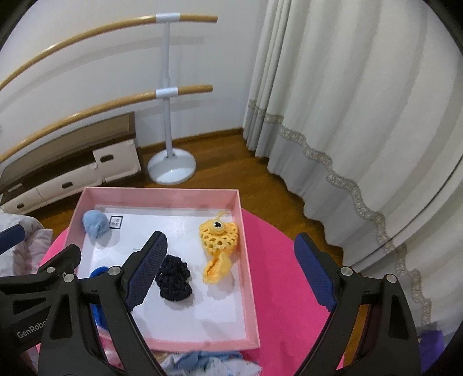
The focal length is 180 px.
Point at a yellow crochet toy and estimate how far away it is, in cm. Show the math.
Location: (219, 237)
Opposite edges: (203, 249), (235, 247)
Size in the image = sqrt((235 - 203)^2 + (249 - 247)^2) = 32 px
Actual size: about 4.5 cm
Depth = focal length * actual size / size in the image = 180 * 4.5 / 32 = 25.3 cm
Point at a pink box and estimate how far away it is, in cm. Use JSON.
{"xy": [219, 320], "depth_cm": 19.4}
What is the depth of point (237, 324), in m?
0.19
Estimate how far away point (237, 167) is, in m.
1.47
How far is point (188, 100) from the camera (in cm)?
129.2
